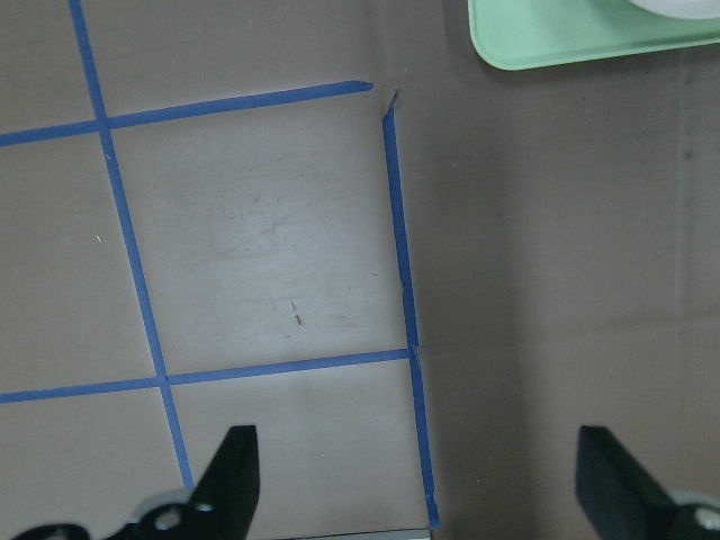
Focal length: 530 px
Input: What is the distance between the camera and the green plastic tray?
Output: 421 millimetres
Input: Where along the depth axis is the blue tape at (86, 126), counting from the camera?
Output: 448 millimetres
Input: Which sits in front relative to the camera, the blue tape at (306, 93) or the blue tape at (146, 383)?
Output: the blue tape at (306, 93)
